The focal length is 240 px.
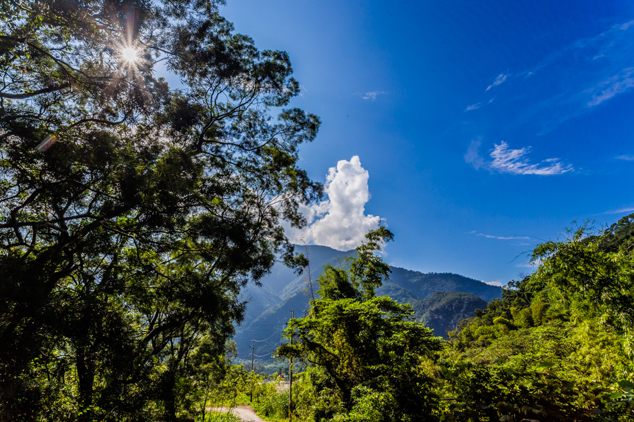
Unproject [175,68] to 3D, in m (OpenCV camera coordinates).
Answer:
(-3.72, -3.77, 6.31)

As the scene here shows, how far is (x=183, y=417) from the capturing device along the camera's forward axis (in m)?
6.81

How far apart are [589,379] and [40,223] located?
6.80 m

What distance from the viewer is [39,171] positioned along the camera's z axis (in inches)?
149

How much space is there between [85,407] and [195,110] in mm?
6508

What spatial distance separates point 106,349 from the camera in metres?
3.99

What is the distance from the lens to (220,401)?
12422 millimetres

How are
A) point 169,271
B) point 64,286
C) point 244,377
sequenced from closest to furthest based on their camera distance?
point 64,286
point 169,271
point 244,377

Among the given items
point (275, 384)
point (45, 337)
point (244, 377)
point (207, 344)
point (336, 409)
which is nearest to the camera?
point (45, 337)

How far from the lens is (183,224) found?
18.4ft

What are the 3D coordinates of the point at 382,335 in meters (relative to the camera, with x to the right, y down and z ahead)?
(1.45, 2.74, 5.26)

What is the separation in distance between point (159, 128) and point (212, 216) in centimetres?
266

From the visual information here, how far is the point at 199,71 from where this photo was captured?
661 cm

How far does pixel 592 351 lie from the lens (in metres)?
5.33

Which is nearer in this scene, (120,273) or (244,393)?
(120,273)

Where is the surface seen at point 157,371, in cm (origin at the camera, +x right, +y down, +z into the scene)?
(-330, 332, 494)

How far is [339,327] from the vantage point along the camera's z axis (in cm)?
552

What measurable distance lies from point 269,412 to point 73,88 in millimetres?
18593

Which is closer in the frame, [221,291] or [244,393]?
[221,291]

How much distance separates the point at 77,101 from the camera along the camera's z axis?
5012 millimetres

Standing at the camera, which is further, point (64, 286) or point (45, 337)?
point (64, 286)

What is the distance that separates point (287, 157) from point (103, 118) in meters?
4.77

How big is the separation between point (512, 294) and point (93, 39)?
2680 inches
